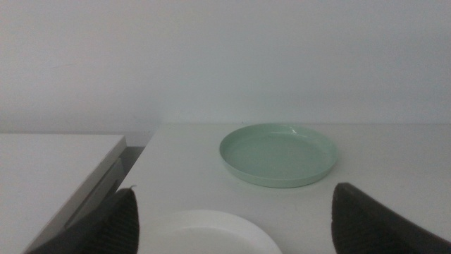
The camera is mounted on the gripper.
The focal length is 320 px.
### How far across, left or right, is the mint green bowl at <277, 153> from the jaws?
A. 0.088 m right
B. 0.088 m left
A. 0.088 m right

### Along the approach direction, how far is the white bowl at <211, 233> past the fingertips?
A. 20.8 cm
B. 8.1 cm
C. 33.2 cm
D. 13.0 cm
A. 20.8 cm

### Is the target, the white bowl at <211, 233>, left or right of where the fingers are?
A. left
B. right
A. left

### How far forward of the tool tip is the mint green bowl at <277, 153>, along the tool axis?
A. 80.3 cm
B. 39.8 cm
B. 39.8 cm

